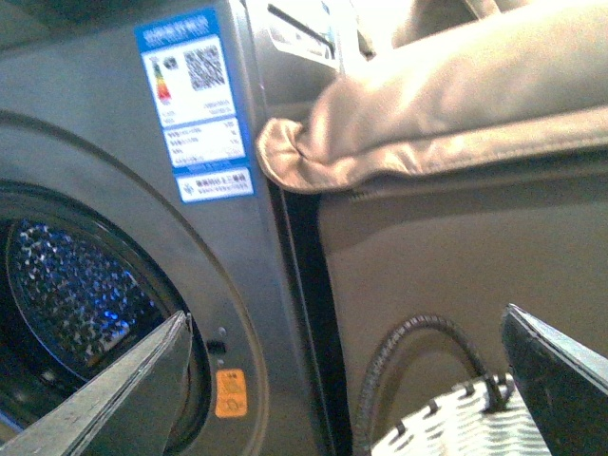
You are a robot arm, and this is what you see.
Report the depth value at the spot at pixel <545, 56>. (in inches)
9.4
Depth reading at the spot at pixel <439, 216> in inches?
11.5
Where along the depth axis is the spot at pixel <540, 317>, counting from the camera in inches?
11.8
From where this photo was taken, how far away is the spot at pixel <195, 256> in inches?
13.0
Estimate the camera's range to the spot at pixel <547, 263>. (in inches)
11.1
At what distance from the camera does the spot at pixel <536, 101> appear in inches?
9.4
